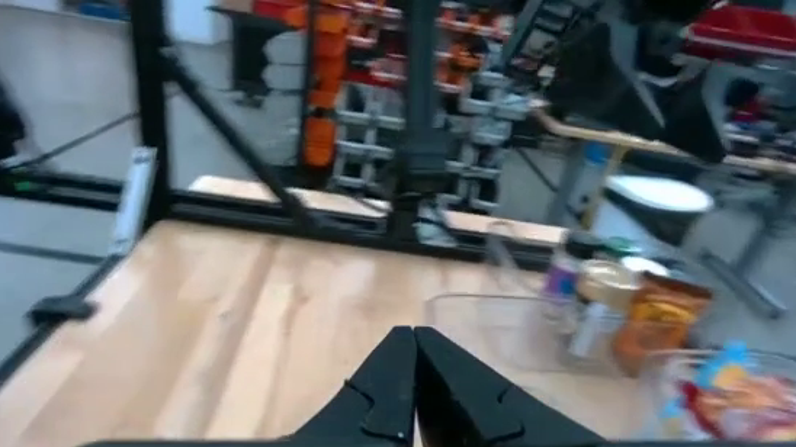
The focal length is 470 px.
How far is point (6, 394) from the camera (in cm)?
39.5
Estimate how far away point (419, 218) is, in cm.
72.2
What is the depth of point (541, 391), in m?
0.49
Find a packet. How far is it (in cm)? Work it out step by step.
Location: (671, 302)
Endpoints: (638, 372), (679, 280)
Apparent size = sqrt((679 - 638)^2 + (372 - 280)^2) = 101 px
Actual size: about 11.3 cm
Distance = focal length * actual size / apparent size = 470 * 11.3 / 101 = 52.6 cm
